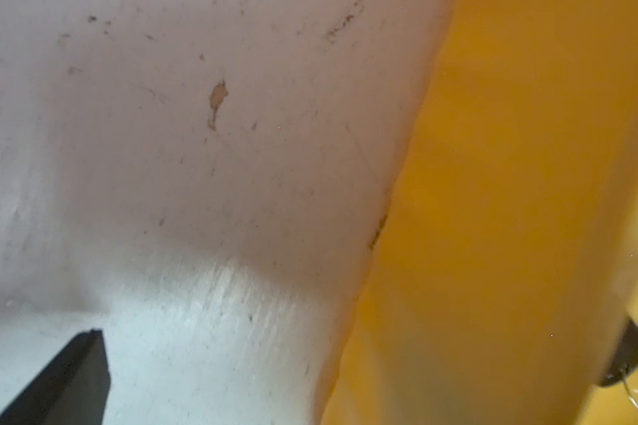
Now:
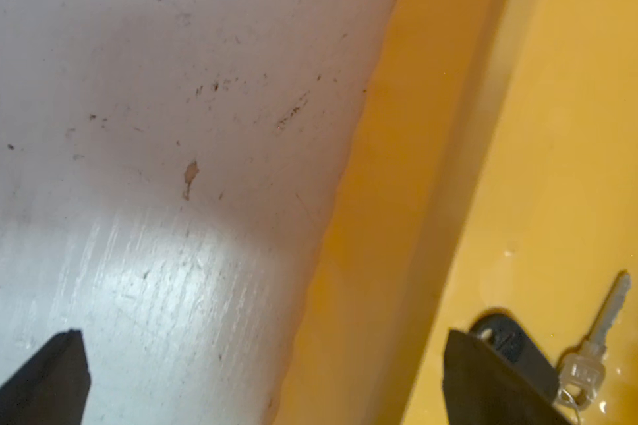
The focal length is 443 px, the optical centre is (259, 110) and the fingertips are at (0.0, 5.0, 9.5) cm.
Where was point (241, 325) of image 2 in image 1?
[276, 282]
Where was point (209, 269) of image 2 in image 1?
[238, 215]
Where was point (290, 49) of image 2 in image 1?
out of view
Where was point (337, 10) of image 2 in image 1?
out of view
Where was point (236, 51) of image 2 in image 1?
out of view
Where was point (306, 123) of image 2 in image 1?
[361, 36]
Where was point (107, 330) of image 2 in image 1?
[116, 287]
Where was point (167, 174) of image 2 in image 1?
[188, 97]
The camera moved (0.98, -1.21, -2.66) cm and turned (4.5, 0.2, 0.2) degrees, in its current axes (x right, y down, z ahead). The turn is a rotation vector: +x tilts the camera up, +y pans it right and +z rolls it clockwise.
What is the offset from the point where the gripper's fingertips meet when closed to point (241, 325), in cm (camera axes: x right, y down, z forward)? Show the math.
Match in image 1: (276, 282)
Lens distortion: small
Without the rotation = (276, 282) rotated by (-4.5, -0.2, -0.2) degrees = (276, 323)
Shift in x = 276 - 241 = 35 px
Pixels from centre = 276 - 259 = 17 px
Depth = (focal length * move right - pixels from centre * move ahead) / shift = (443 * 0.98 - 17 * (-2.66)) / 35 = (434.14 - (-45.22)) / 35 = 479.36 / 35 = 13.7 cm
Right of the camera ≈ -0.6 cm
Down from the camera ≈ 6.2 cm
From the fingertips = (right, down, depth) - fingertips = (-0.6, 6.2, 13.7) - (0.0, 5.0, 9.5) = (-0.6, 1.2, 4.2) cm
Would closing now pinch that exact spot? no
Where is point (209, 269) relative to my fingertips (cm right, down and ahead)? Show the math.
Match in image 1: (238, 215)
Lens distortion: small
Without the rotation = (238, 215) rotated by (-4.5, -0.2, -0.2) degrees = (236, 253)
Shift in x = 236 - 209 = 27 px
Pixels from centre = 236 - 259 = -23 px
Depth = (focal length * move right - pixels from centre * move ahead) / shift = (443 * 0.98 - (-23) * (-2.66)) / 27 = (434.14 - 61.18) / 27 = 372.96 / 27 = 13.8 cm
Right of the camera ≈ -1.6 cm
Down from the camera ≈ 4.6 cm
From the fingertips = (right, down, depth) - fingertips = (-1.6, 4.6, 13.8) - (0.0, 5.0, 9.5) = (-1.6, -0.4, 4.3) cm
Would closing now pinch that exact spot? no
